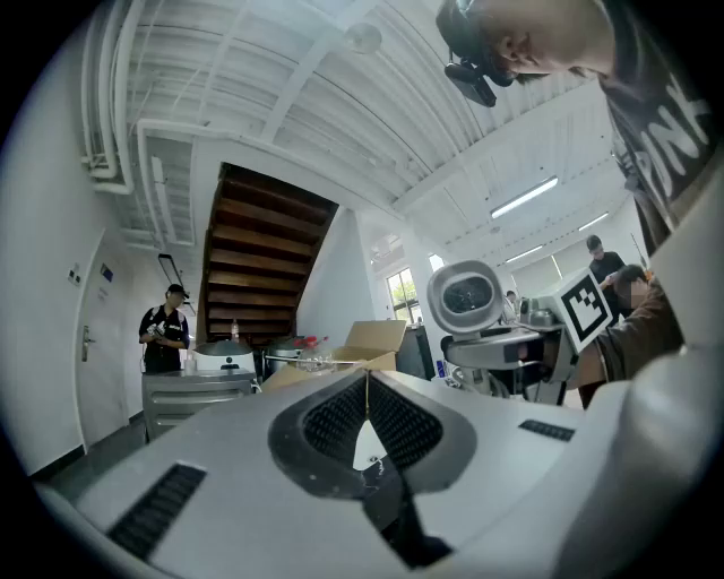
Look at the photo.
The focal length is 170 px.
Question: Is it the dark staircase @ (x=255, y=266) or the point at (x=337, y=359) that's farther from the camera?
Answer: the dark staircase @ (x=255, y=266)

Question: Which of the point at (x=317, y=135) or the point at (x=416, y=245) is the shorter distance from the camera?
Answer: the point at (x=317, y=135)

Question: What distance separates the point at (x=233, y=286) from the camera? A rough figure will do.
Answer: about 1.8 meters

Question: I want to know how far the dark staircase @ (x=255, y=266) is from the point at (x=343, y=189). A rough figure will do.
Answer: about 1.3 meters

Question: Which is farther out, the point at (x=230, y=359) or the point at (x=343, y=189)?
Answer: the point at (x=343, y=189)

Question: Give me the depth of the point at (x=326, y=202). A rough figure will do.
Answer: about 1.9 meters

